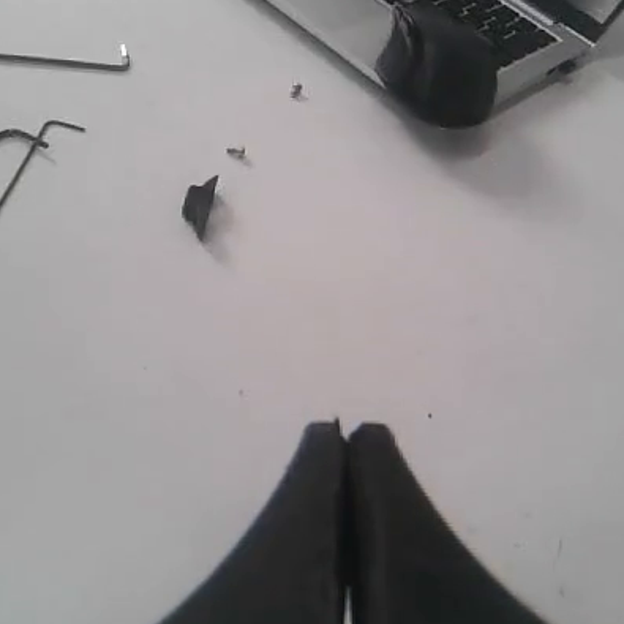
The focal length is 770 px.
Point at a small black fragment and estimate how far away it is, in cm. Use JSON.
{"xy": [201, 196], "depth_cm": 34.1}
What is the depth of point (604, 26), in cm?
59.0
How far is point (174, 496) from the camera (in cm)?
25.2
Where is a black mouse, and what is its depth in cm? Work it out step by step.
Pixel: (436, 65)
Edges: (382, 50), (497, 85)
Apparent size = sqrt((497 - 382)**2 + (85 - 50)**2) = 120 px
Actual size ~ 6.9 cm
Distance from the camera = focal length * actual size / apparent size = 770 * 6.9 / 120 = 44.3 cm
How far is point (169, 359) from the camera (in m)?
0.288
